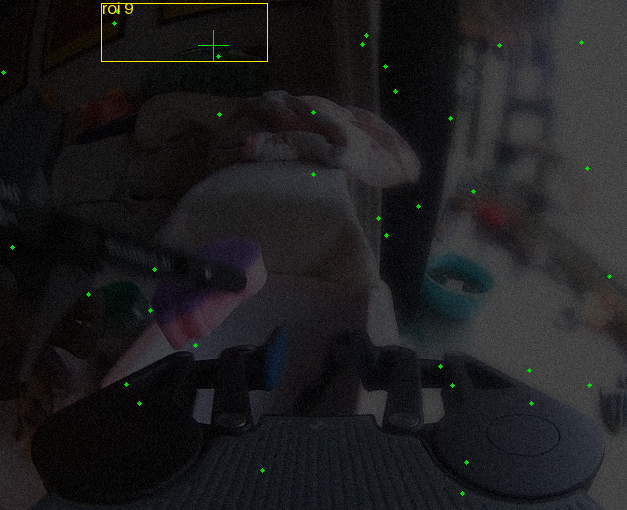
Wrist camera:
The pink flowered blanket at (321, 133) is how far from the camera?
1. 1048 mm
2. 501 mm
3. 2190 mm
2.

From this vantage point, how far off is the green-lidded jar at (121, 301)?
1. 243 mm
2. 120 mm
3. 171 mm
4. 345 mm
1.

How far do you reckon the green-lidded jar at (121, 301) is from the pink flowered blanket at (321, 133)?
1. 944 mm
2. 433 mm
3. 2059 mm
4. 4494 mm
2.

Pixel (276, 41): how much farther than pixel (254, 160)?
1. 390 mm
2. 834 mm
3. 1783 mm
1.

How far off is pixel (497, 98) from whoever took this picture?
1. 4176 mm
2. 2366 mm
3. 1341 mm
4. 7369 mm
2.

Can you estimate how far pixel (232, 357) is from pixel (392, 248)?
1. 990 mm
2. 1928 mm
1.

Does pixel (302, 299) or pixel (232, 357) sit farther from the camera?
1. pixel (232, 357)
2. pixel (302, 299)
2.

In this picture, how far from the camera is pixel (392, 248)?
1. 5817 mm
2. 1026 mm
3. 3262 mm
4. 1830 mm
2.

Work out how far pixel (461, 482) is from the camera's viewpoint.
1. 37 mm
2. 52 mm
1.

